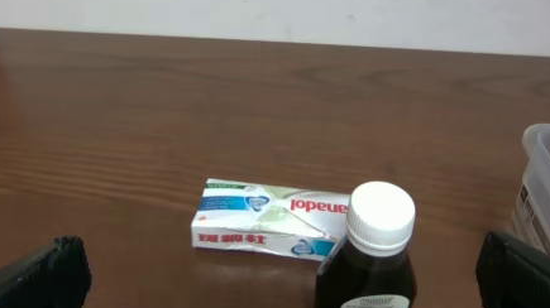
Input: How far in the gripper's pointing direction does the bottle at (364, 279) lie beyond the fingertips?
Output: 6.7cm
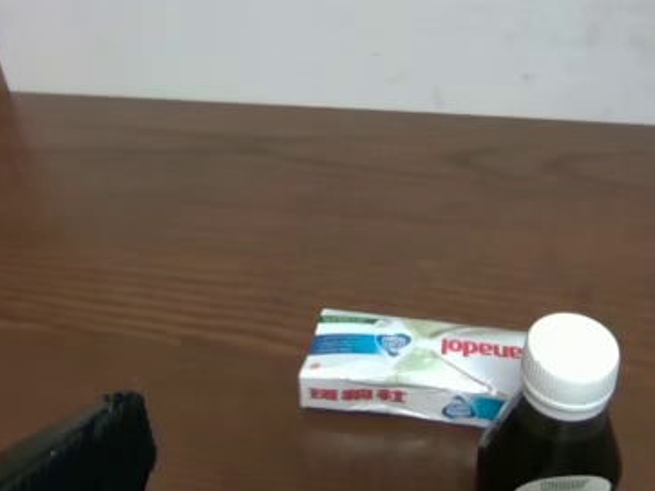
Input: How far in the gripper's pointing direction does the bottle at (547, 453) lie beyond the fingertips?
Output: 6.7cm
